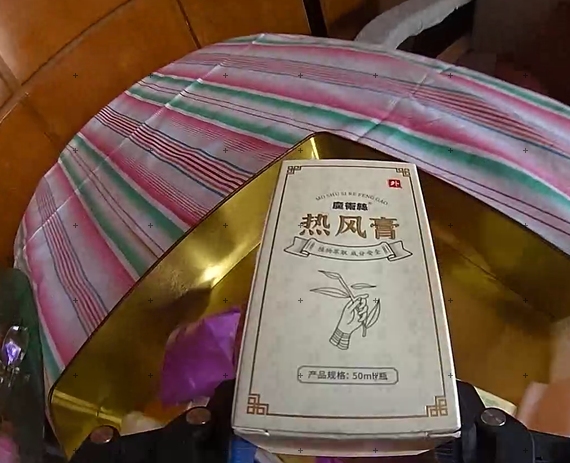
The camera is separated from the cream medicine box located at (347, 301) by 8.3 cm.
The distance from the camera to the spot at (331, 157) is 23.1 cm.
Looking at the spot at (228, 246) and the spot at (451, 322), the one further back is the spot at (228, 246).
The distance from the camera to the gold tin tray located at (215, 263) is 23.1 cm.
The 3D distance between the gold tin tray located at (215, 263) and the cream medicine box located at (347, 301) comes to 16.1 cm.
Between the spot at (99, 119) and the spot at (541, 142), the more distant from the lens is the spot at (99, 119).
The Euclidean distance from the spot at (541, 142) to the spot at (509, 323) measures 16.5 cm.
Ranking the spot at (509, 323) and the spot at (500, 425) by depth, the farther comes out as the spot at (509, 323).
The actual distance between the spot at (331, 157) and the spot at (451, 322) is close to 13.5 cm.
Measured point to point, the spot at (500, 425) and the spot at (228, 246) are 19.7 cm apart.
